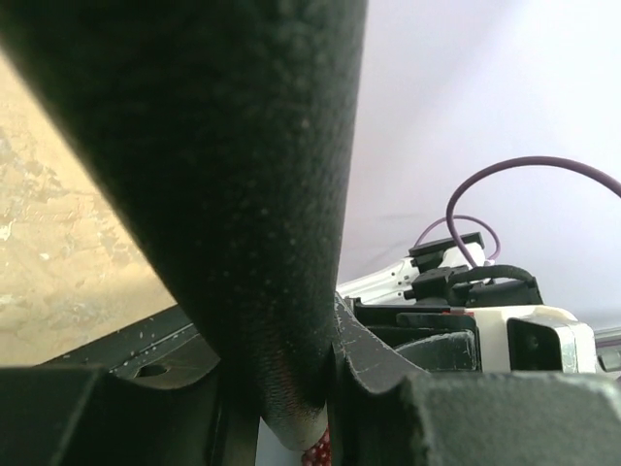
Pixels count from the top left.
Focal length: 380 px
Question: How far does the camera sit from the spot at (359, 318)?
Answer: The depth is 0.280 metres.

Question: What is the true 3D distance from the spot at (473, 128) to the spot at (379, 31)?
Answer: It comes to 0.291 metres.

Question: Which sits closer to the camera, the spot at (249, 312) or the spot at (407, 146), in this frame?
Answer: The spot at (249, 312) sits closer.

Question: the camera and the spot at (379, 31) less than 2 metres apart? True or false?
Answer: true

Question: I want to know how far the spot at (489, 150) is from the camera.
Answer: It's about 0.760 metres away.

